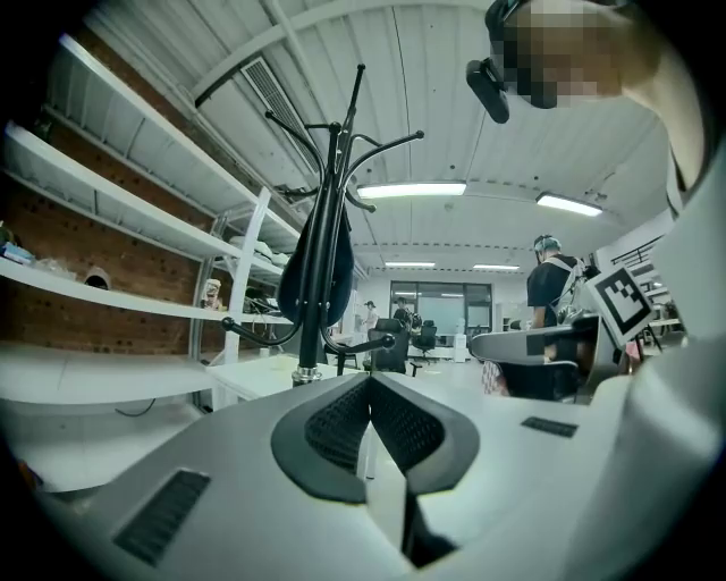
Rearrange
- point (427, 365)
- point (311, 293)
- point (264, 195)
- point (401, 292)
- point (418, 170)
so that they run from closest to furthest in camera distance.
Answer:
point (311, 293) → point (264, 195) → point (418, 170) → point (427, 365) → point (401, 292)

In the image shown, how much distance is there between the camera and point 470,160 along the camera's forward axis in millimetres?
1564

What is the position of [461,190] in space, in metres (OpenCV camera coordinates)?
(1.057, -1.105, 1.606)

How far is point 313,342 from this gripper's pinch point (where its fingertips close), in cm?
19.1

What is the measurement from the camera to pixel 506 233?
2847 millimetres

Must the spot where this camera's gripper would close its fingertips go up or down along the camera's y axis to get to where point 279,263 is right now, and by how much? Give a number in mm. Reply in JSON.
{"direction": "up", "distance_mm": 301}

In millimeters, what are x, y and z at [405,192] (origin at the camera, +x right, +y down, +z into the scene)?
(451, -1104, 1771)

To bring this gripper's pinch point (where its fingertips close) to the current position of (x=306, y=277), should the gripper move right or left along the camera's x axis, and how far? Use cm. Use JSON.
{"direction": "left", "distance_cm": 11.0}

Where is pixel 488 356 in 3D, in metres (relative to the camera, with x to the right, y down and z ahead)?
(0.121, 0.067, 0.142)

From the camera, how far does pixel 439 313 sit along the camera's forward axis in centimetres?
488.6

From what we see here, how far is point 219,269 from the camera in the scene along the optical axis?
53.60 inches

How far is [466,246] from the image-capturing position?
12.131 ft

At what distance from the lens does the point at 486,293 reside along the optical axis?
15.157 ft

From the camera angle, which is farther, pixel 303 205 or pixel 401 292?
pixel 401 292

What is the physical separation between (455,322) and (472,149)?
4.427 m

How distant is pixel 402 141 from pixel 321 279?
368 mm

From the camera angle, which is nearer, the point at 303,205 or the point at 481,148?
the point at 481,148

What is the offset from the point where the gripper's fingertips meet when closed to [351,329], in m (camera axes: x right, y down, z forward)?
(-0.398, 1.019, 4.364)

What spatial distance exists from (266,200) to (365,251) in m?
3.143

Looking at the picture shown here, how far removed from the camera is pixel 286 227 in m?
1.464

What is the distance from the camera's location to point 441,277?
5167 mm

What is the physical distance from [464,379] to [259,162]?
4.632 metres

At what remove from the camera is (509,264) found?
156.89 inches

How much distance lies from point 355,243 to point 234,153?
3.163 metres

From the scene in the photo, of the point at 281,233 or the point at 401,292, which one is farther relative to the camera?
the point at 401,292

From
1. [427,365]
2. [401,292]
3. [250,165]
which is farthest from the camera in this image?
[401,292]

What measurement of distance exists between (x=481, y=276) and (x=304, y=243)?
596.1 centimetres
